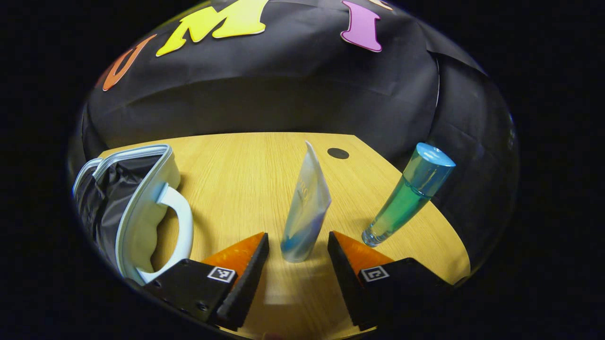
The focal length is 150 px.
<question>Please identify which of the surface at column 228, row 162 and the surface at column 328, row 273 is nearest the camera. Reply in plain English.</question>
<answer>Comparing the surface at column 228, row 162 with the surface at column 328, row 273, the nearer to the camera is the surface at column 328, row 273.</answer>
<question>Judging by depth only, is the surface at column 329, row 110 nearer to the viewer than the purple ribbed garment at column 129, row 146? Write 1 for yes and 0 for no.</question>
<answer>This photo doesn't show any purple ribbed garment.</answer>
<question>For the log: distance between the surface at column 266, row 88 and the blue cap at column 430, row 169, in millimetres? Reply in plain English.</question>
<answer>From the surface at column 266, row 88 to the blue cap at column 430, row 169 it is 371 mm.</answer>
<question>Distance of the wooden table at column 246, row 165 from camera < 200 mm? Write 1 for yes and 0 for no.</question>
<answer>0</answer>
